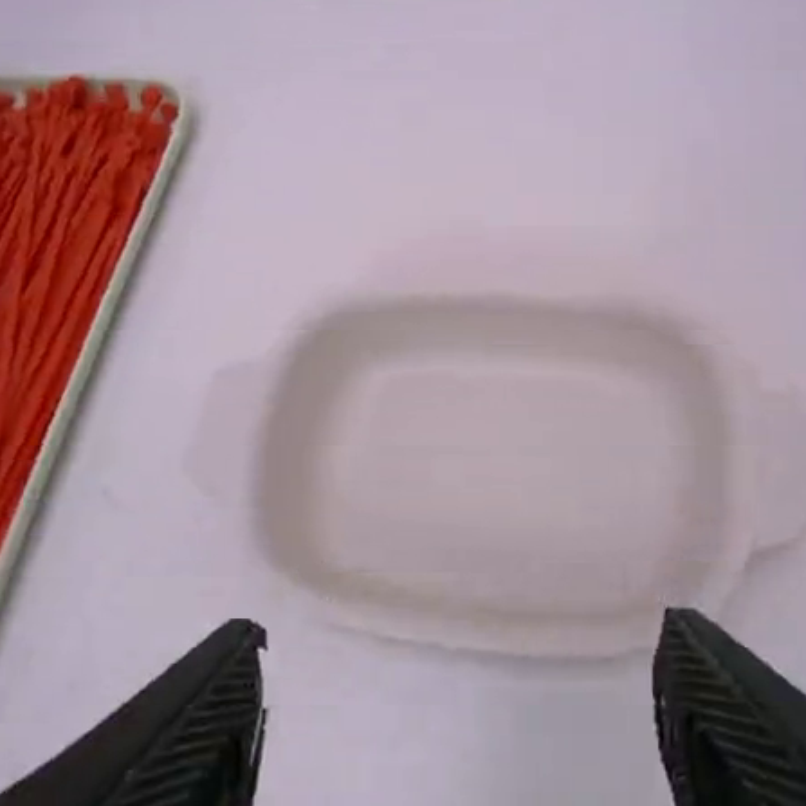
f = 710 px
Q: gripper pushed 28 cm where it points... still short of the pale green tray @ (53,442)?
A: no
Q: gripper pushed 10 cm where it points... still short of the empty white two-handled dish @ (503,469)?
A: yes
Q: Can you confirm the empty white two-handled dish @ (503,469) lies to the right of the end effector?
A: yes
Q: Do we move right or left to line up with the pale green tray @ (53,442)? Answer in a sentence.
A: To line up with the pale green tray @ (53,442), the gripper must shift left.
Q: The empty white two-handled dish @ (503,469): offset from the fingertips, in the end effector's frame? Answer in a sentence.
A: The fingertips will meet the empty white two-handled dish @ (503,469) after a gripper-frame move of 1.8 cm to the right, 9.0 cm down and 19.2 cm forward.
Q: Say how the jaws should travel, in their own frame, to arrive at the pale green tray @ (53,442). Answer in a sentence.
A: The TCP reaches the pale green tray @ (53,442) after a tool-frame translation of 19.2 cm to the left, 9.1 cm down and 21.7 cm forward.
